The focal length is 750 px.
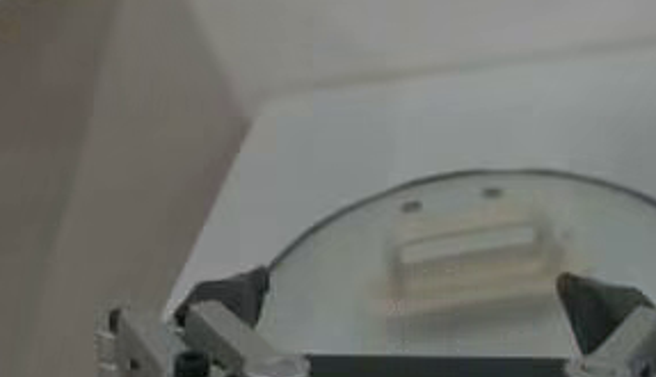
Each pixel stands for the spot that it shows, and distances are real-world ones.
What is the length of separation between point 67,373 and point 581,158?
0.71 meters

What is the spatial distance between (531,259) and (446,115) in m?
0.24

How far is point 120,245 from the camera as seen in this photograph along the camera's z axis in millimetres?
845

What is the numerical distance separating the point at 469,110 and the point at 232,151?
0.26 m

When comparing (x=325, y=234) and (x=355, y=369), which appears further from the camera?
(x=325, y=234)

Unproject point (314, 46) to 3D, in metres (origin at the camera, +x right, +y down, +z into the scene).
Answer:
(-0.012, -0.130, 0.681)

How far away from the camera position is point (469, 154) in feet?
1.80

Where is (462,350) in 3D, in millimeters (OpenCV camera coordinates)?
(70, 83, 395)

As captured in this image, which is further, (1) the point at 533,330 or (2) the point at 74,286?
(2) the point at 74,286

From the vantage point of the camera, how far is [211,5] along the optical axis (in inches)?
26.52

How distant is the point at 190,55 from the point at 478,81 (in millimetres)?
268

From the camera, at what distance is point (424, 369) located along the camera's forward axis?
0.17m

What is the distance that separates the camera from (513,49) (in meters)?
0.65

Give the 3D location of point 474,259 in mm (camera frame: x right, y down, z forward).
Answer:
(76, 36, 391)

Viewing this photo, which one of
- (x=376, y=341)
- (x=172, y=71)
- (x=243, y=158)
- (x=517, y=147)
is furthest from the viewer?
(x=172, y=71)

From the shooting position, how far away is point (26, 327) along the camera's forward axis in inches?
36.82

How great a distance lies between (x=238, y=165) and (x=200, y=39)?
0.500 ft

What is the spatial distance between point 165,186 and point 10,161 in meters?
0.16

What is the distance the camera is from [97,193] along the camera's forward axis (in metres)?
0.81

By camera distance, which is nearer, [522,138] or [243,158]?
[522,138]

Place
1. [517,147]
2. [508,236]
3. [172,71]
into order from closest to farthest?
1. [508,236]
2. [517,147]
3. [172,71]

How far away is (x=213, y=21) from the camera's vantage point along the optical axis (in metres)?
0.68

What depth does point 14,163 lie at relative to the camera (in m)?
0.81
